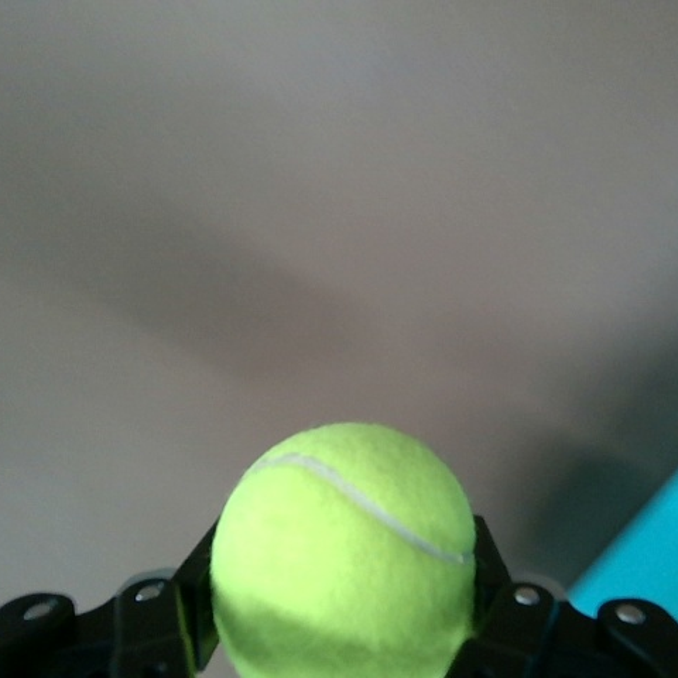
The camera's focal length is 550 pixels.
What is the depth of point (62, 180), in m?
0.304
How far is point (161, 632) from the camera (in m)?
0.100
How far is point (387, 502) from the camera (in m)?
0.132
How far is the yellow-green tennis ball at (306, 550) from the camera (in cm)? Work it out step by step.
Physical size ≈ 6.3 cm
Edges: (212, 550), (472, 550)
Apparent size = 472 − 212 = 260 px
Depth = focal length × physical size ÷ apparent size = 550 × 6.3 ÷ 260 = 13.3 cm
